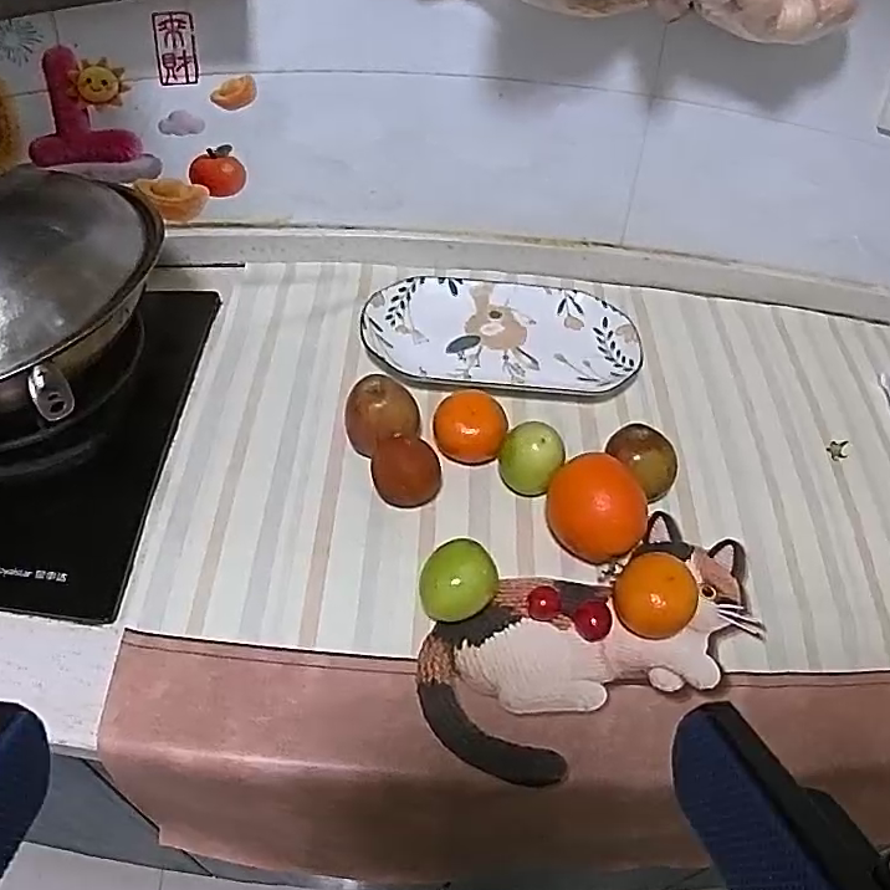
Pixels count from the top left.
camera frame: the location of the empty oval floral plate at pixel (499, 332) relative to the green apple at pixel (459, 581), as left/right, up/down, forward/back distances? 0.072 m right, then 0.221 m up, then 0.222 m forward.
Imagine the robot picked up the empty oval floral plate at pixel (499, 332) and placed it at the smaller orange at pixel (658, 596). Would it have moved the object closer to the camera or farther from the camera? Closer.
Going by the photo, to move the smaller orange at pixel (658, 596) to where the empty oval floral plate at pixel (499, 332) is, would you go right or left? Left.
The direction from the empty oval floral plate at pixel (499, 332) to the smaller orange at pixel (658, 596) in the image: down or up? Down.
Hey, can you tell me if the green apple is wider than 0.1 m? No.
